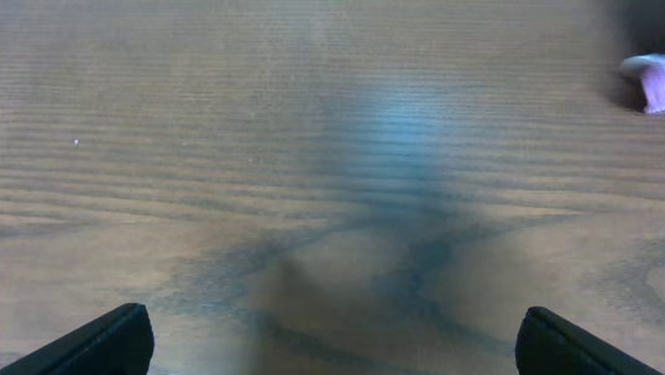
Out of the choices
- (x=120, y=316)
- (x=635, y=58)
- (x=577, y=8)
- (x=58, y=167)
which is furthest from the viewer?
(x=577, y=8)

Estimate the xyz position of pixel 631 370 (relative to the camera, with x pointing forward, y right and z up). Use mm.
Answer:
(65, 48, -30)

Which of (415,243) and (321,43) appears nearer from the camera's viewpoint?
(415,243)

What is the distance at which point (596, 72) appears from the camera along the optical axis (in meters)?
0.246

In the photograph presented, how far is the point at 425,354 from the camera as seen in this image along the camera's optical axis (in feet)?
0.589

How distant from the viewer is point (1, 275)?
0.639 feet

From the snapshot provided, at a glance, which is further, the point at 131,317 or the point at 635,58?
the point at 635,58

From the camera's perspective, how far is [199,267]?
19.6cm

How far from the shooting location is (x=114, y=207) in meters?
0.209

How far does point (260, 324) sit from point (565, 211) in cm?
16.4

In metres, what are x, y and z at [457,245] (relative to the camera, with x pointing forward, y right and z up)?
(0.200, 0.062, -0.029)

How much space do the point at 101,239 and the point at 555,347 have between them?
202 millimetres

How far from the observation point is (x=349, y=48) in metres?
0.254

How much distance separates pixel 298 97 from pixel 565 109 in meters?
0.157

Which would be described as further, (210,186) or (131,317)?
(210,186)

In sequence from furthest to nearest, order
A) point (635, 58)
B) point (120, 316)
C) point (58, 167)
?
point (635, 58) > point (58, 167) > point (120, 316)

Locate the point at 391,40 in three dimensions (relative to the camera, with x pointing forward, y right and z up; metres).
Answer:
(0.257, 0.038, 0.095)

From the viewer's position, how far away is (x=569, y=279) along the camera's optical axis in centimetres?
19.3

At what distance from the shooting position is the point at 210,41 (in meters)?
0.257

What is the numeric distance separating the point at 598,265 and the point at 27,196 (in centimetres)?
29.7

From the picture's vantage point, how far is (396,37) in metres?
0.258

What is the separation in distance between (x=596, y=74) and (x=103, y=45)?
0.313 meters

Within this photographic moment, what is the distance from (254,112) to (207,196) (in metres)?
0.057
